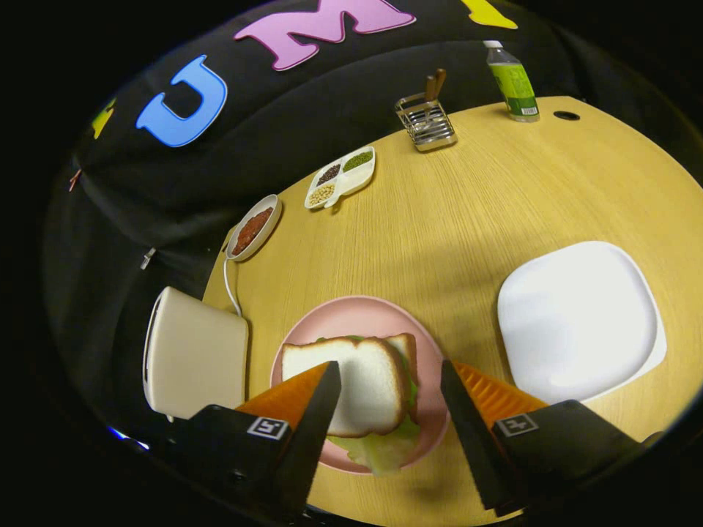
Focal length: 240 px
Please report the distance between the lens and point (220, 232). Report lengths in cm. 81.5 cm.
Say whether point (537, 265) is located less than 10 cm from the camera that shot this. No.
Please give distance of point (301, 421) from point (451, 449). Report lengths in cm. 14.8 cm.
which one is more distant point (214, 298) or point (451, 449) Point (214, 298).
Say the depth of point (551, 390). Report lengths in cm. 10.4 cm.
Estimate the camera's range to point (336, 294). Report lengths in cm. 30.5 cm.
